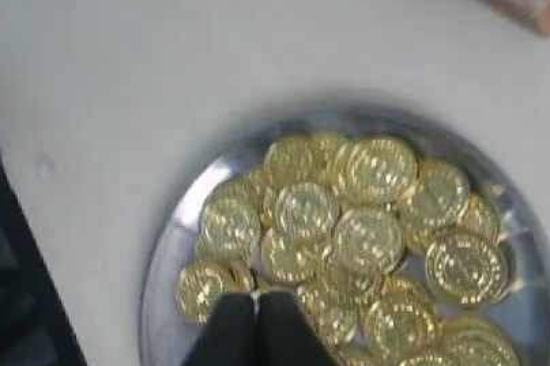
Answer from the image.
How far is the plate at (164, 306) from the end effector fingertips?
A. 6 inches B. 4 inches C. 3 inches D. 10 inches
D.

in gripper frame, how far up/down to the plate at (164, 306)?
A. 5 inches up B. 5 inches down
B.

